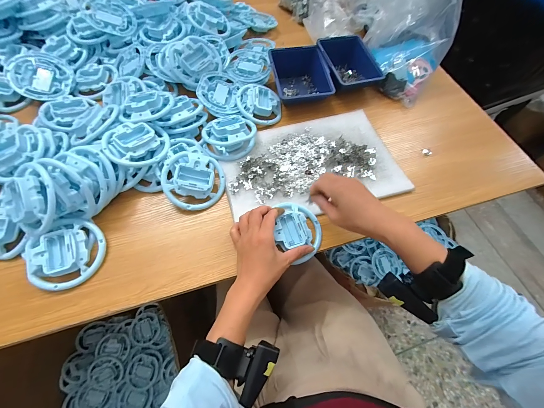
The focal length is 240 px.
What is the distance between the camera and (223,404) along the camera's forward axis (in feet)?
0.851

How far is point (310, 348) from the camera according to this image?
423 millimetres

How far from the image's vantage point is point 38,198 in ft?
1.087

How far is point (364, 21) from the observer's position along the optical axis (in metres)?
0.620

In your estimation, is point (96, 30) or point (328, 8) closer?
point (96, 30)

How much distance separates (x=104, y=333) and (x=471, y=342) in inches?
41.06

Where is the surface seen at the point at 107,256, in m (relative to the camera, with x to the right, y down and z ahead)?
(-0.257, 0.082, 0.376)

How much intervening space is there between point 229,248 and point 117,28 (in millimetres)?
567

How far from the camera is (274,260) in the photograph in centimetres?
34.2

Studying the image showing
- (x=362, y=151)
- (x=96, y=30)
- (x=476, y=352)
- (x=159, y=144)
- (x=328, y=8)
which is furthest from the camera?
(x=328, y=8)

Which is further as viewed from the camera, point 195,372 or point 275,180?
point 275,180

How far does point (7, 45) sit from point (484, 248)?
68.28 inches

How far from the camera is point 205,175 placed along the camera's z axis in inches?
16.22

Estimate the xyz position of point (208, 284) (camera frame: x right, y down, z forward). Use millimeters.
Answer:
(-97, 122, 366)

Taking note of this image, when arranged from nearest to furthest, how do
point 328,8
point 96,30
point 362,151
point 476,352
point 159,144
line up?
point 476,352
point 159,144
point 362,151
point 96,30
point 328,8

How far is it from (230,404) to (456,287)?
0.281m

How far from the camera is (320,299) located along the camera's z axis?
511 millimetres

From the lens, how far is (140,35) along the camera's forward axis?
546 millimetres

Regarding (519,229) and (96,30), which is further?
(519,229)

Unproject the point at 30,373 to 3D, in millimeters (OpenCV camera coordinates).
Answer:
(-643, 452, 638)

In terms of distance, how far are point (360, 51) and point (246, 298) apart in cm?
59.1

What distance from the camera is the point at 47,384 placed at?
682 mm

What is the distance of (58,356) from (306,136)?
0.975 m
